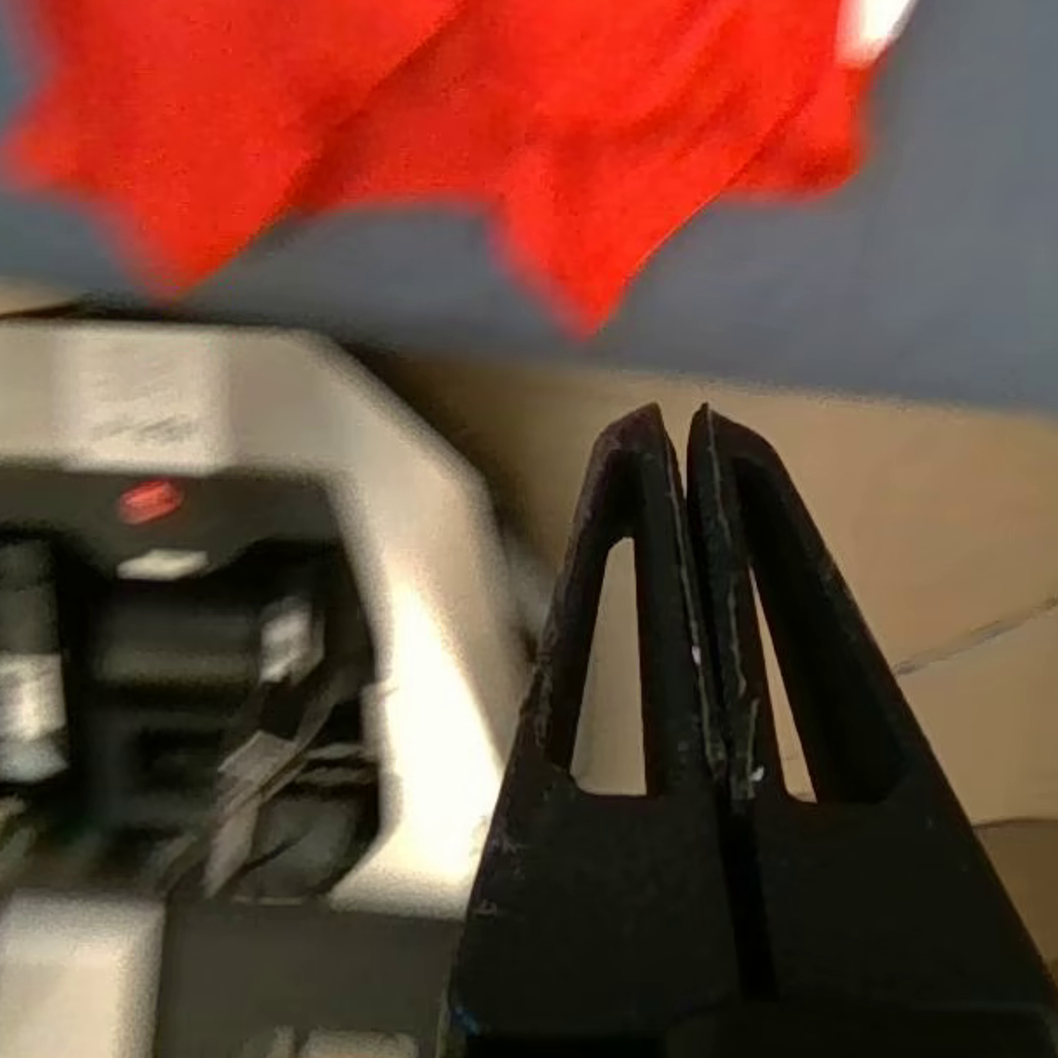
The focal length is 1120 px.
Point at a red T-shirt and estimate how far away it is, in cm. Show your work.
Pixel: (443, 40)
Edges: (37, 73), (874, 73)
Span in the image = 874 - 37 = 837 px
Physical span ≈ 27.3 cm
Depth = focal length · physical span / span in the image = 1120 · 27.3 / 837 = 36.5 cm
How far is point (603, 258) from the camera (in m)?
0.390
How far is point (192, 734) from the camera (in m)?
0.849
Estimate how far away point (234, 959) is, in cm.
34.5
